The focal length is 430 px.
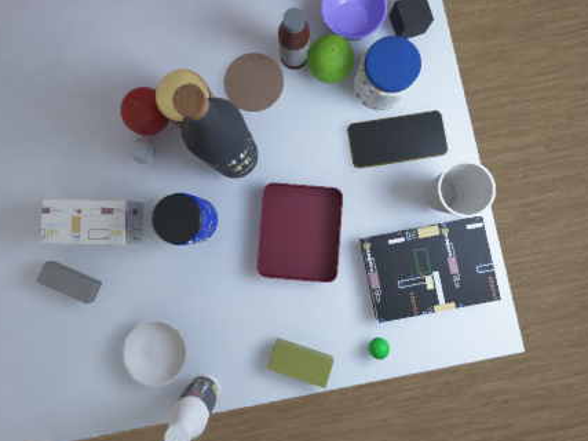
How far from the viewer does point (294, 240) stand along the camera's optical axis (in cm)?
67.8

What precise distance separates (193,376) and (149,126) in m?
0.394

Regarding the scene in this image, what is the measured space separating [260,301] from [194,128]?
33.2 cm

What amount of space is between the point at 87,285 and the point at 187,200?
23.4 centimetres

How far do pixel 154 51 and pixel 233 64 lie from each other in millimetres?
133

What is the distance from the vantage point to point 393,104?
2.120 feet

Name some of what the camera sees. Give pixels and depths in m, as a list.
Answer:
- block (69, 281): 0.656 m
- jar (183, 219): 0.569 m
- bottle (192, 411): 0.559 m
- book (430, 269): 0.654 m

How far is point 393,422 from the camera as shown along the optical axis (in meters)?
1.489

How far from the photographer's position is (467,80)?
150.6cm

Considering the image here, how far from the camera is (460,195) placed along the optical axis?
667mm

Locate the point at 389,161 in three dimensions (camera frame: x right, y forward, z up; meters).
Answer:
(0.150, 0.674, 0.094)

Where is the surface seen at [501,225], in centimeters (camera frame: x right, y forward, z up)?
(72.4, 149.8, -1.5)

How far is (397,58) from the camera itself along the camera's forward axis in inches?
23.02

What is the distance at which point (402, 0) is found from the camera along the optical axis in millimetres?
639

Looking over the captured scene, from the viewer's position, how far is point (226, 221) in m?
0.682
